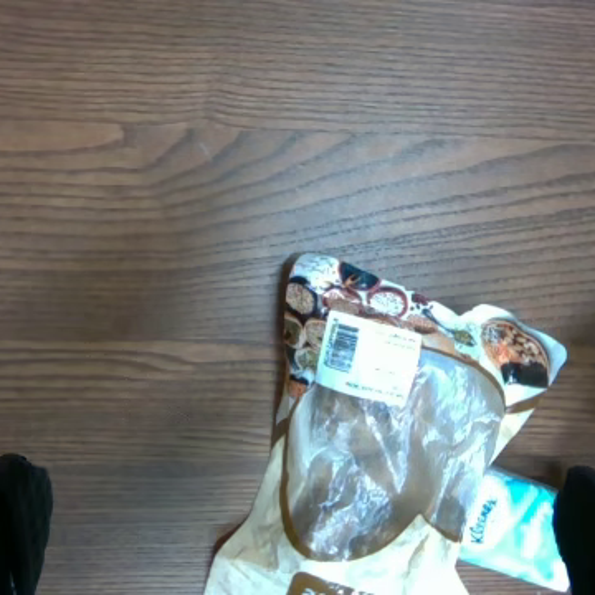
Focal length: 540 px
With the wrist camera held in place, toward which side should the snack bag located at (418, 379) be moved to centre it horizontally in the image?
left
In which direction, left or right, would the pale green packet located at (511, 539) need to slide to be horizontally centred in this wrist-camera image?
left
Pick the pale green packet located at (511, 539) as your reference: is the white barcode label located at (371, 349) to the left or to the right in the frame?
left
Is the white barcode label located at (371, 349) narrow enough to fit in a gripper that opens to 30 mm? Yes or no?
no
